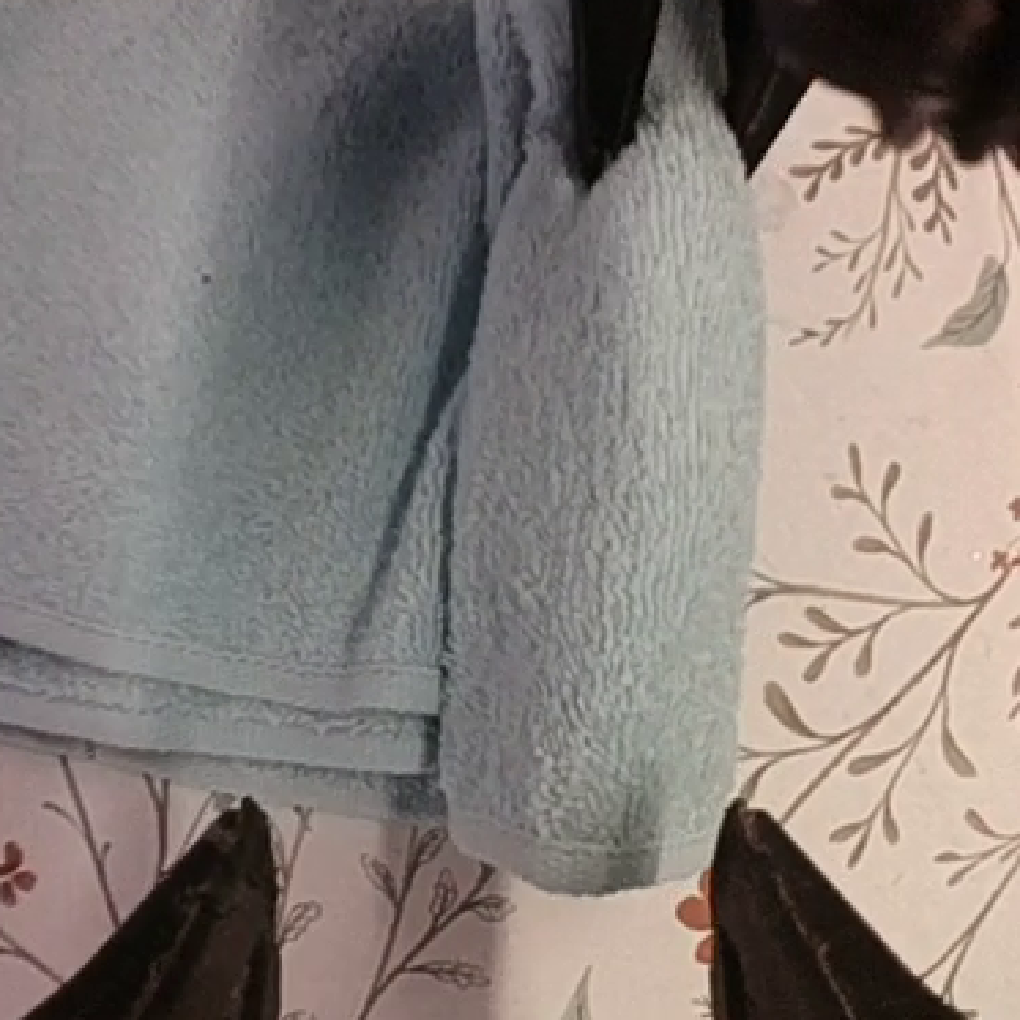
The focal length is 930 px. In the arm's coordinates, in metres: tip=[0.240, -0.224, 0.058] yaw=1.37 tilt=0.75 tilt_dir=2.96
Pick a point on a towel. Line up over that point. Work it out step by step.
Towel: at (266, 438)
Where the gripper would land: (499, 826)
Gap right in the image ~ -0.042 m
Gap up in the image ~ 0.061 m
Image right, in the arm's axes = (cos(yaw), sin(yaw)) = (cos(1.37), sin(1.37)) = (0.199, 0.980)
Image up, in the arm's axes = (-sin(yaw), cos(yaw)) = (-0.980, 0.199)
Move = gap right * image right + gap up * image up = -0.042 * (0.199, 0.980) + 0.061 * (-0.980, 0.199) = (-0.068, -0.029) m
New position = tip + move = (0.240, -0.224) + (-0.068, -0.029) = (0.172, -0.253) m
Length of the move = sqrt((-0.068)**2 + (-0.029)**2) = 0.074 m
Lined up already (within 0.02 m)? 0.074 >= 0.02, so no
